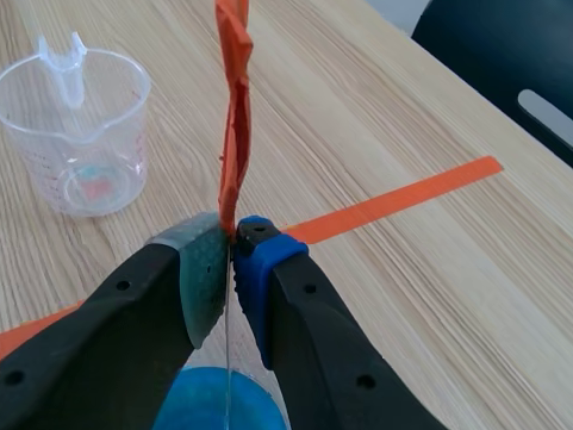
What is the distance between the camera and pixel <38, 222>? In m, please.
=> 0.320m from the camera.
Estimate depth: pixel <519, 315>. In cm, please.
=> Around 32.0cm.
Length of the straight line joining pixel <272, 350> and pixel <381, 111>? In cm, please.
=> Somewhere around 38.3cm.
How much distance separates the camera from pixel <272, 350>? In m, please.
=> I'd estimate 0.104m.
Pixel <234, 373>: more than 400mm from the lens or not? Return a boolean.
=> false
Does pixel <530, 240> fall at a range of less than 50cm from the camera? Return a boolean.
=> true
